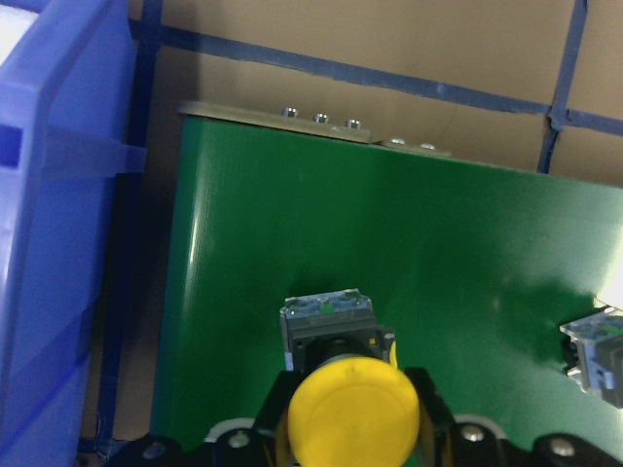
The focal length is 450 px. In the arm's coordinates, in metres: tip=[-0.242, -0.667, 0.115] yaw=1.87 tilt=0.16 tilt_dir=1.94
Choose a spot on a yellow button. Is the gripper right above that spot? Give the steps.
Yellow button: pixel (352, 409)
Going straight down, the gripper lands at: (349, 397)
Offset right in the image: about -0.008 m
Offset up in the image: about 0.015 m (measured in the arm's xy plane; from this camera angle, the point appears below the landing spot)
Image right, in the arm's axes = (cos(yaw), sin(yaw)) = (cos(1.87), sin(1.87)) = (-0.295, 0.956)
Image up, in the arm's axes = (-sin(yaw), cos(yaw)) = (-0.956, -0.295)
Move = offset right * image right + offset up * image up = -0.008 * (-0.295, 0.956) + 0.015 * (-0.956, -0.295) = (-0.012, -0.012) m
New position = tip + move = (-0.242, -0.667) + (-0.012, -0.012) = (-0.254, -0.679) m
Length of the move = sqrt((-0.012)^2 + (-0.012)^2) = 0.017 m
Lined up (within 0.02 m)? 0.017 < 0.02, so yes
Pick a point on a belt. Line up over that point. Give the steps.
Belt: pixel (409, 253)
Going straight down, the gripper lands at: (349, 397)
Offset right in the image: about 0.039 m
Offset up in the image: about 0.044 m
Image right, in the arm's axes = (cos(yaw), sin(yaw)) = (cos(1.87), sin(1.87)) = (-0.295, 0.956)
Image up, in the arm's axes = (-sin(yaw), cos(yaw)) = (-0.956, -0.295)
Move = offset right * image right + offset up * image up = 0.039 * (-0.295, 0.956) + 0.044 * (-0.956, -0.295) = (-0.054, 0.024) m
New position = tip + move = (-0.242, -0.667) + (-0.054, 0.024) = (-0.296, -0.643) m
Length of the move = sqrt((-0.054)^2 + 0.024^2) = 0.059 m
Lined up before moving (within 0.02 m)? 0.059 >= 0.02, so no
